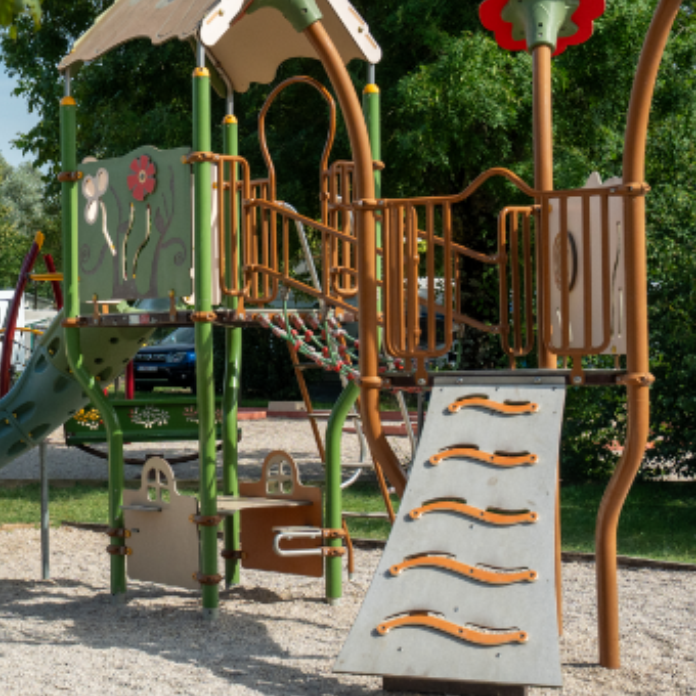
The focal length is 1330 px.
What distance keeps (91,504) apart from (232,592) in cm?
484

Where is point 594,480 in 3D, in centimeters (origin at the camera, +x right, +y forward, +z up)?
(261, 1419, -140)

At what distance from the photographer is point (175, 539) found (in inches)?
341

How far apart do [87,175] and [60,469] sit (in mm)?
8739

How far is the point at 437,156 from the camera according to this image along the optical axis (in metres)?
13.2

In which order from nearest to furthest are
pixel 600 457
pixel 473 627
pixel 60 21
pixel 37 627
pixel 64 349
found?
pixel 473 627 < pixel 37 627 < pixel 64 349 < pixel 600 457 < pixel 60 21

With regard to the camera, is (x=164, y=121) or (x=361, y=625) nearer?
(x=361, y=625)

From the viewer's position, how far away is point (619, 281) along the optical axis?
7145 mm

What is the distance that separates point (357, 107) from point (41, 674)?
354 cm

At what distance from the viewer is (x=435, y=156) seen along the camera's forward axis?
1317 cm

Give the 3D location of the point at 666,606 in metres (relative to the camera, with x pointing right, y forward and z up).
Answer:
(1.95, 8.23, -1.59)

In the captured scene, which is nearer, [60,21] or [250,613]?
[250,613]

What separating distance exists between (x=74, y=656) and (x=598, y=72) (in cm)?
921

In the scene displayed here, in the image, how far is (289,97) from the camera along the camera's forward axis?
53.7 ft

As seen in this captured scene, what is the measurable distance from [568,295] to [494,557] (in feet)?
5.13

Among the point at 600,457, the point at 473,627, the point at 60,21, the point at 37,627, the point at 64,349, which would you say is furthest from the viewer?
the point at 60,21

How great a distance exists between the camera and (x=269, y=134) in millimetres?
16163

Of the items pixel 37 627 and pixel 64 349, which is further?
pixel 64 349

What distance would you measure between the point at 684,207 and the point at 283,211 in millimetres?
5059

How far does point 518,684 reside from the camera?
591cm

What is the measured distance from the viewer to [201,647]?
728 centimetres

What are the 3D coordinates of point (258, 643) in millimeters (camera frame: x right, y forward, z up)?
(-498, 7399, -1655)

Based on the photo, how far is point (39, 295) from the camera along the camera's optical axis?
187 ft
